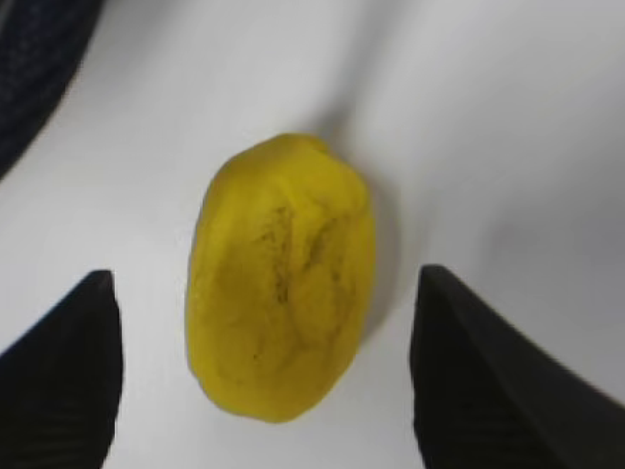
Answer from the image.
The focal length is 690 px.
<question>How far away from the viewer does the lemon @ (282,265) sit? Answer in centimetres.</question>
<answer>14.5</answer>
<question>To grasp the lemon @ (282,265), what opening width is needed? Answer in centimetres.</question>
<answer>4.2</answer>
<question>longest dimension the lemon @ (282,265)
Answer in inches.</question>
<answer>2.5</answer>
